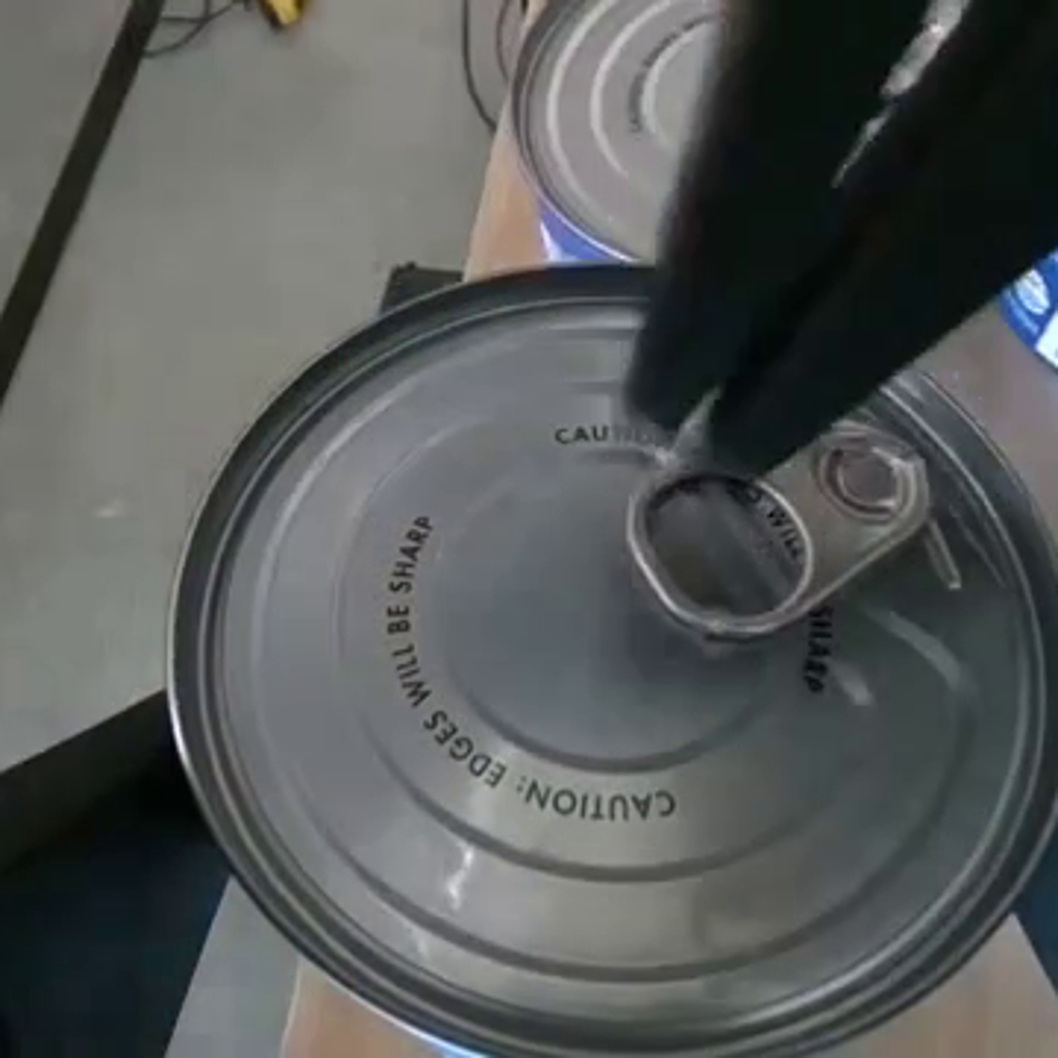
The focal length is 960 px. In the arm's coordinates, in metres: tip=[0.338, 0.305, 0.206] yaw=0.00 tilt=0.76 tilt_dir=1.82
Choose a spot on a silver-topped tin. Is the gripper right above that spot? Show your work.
Silver-topped tin: at (636, 636)
Where the gripper would land: (610, 704)
Gap right in the image ~ 0.006 m
Gap up in the image ~ 0.000 m
Image right, in the arm's axes = (cos(yaw), sin(yaw)) = (cos(0.00), sin(0.00)) = (1.000, 0.000)
Image up, in the arm's axes = (-sin(yaw), cos(yaw)) = (0.000, 1.000)
Move = gap right * image right + gap up * image up = 0.006 * (1.000, 0.000) + 0.000 * (0.000, 1.000) = (0.006, 0.000) m
Goal = tip + move = (0.338, 0.305) + (0.006, 0.000) = (0.344, 0.305) m
Length of the move = sqrt(0.006**2 + 0.000**2) = 0.006 m
Lined up (within 0.02 m)? 0.006 < 0.02, so yes
